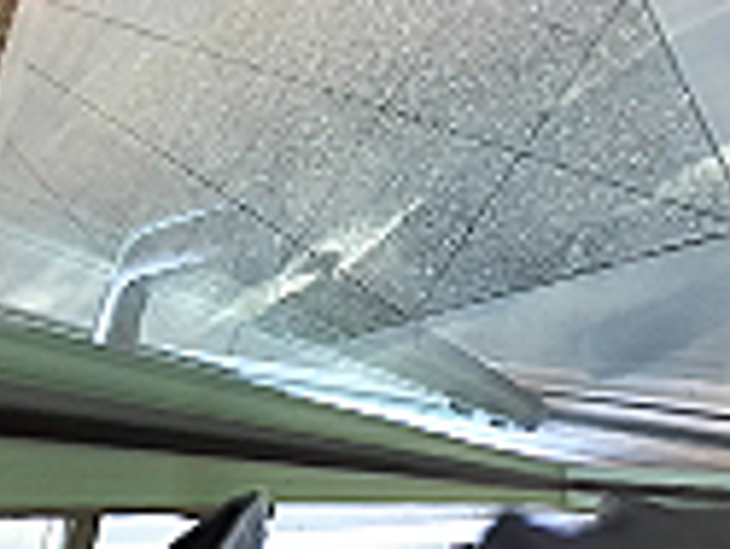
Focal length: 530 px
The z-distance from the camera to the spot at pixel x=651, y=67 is 1035 mm.
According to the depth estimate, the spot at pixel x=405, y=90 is 1325 mm from the camera.
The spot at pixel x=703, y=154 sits 990 mm from the camera.
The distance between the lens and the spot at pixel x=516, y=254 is 1197 mm.
